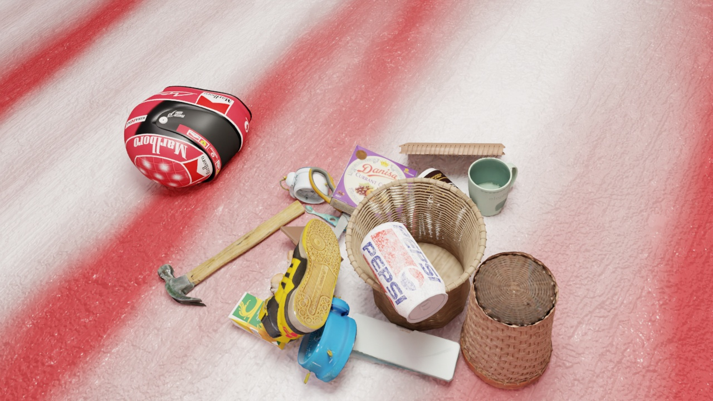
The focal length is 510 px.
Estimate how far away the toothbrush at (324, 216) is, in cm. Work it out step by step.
Edge pixels: (304, 209), (338, 222)
True span parallel to the image plane ≈ 7.8 cm
Span in pixels = √((338 - 304)² + (222 - 209)²) = 36 px
Depth = focal length × true span / span in pixels = 510 × 7.8 / 36 = 110.5 cm
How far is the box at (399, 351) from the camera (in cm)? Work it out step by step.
Edge pixels: (355, 333), (456, 363)
True span parallel to the image plane ≈ 18.3 cm
Span in pixels = √((456 - 355)² + (363 - 333)²) = 105 px
Depth = focal length × true span / span in pixels = 510 × 18.3 / 105 = 88.9 cm
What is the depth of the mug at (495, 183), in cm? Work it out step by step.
Edge pixels: (490, 157), (490, 216)
True span parallel to the image plane ≈ 12.0 cm
Span in pixels = 216 - 157 = 59 px
Depth = focal length × true span / span in pixels = 510 × 12.0 / 59 = 103.7 cm
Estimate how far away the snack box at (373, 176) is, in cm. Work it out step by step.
Edge pixels: (354, 149), (416, 176)
True span parallel to the image plane ≈ 14.2 cm
Span in pixels = √((416 - 354)² + (176 - 149)²) = 68 px
Depth = focal length × true span / span in pixels = 510 × 14.2 / 68 = 106.5 cm
